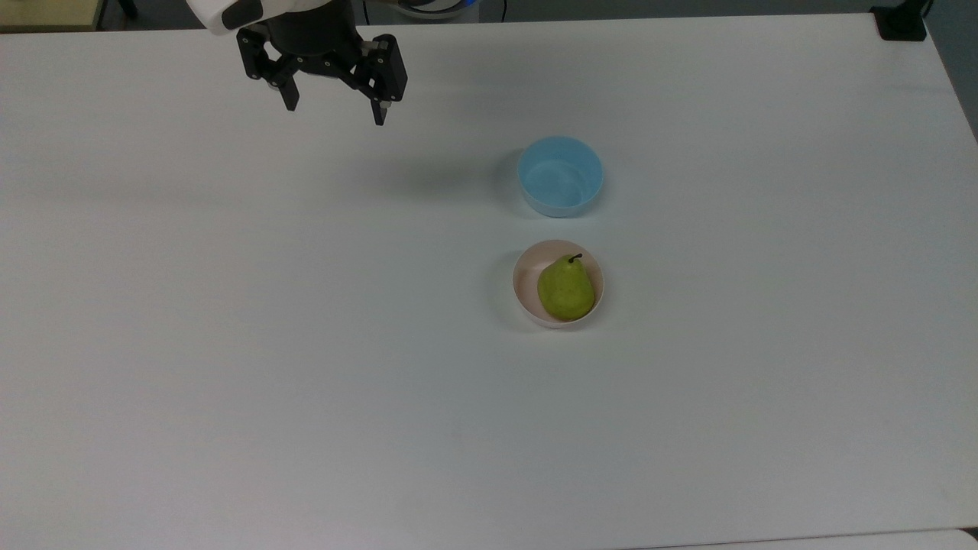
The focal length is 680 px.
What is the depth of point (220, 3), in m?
0.498
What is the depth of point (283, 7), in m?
0.525
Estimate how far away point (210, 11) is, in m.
0.499
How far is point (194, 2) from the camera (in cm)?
50.3
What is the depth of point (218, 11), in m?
0.502
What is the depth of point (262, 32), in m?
0.615
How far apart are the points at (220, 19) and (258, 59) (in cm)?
13.6
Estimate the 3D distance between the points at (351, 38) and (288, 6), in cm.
7.8
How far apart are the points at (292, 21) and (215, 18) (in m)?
0.064
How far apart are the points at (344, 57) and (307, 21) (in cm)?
6.6
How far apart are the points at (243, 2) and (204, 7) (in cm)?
2.8
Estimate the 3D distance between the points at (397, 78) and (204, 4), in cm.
19.4
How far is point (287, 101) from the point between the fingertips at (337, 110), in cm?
4.9
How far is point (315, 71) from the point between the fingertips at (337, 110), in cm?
6.8
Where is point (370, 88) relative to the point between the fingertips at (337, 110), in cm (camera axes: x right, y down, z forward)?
4.4, -0.6, -5.9
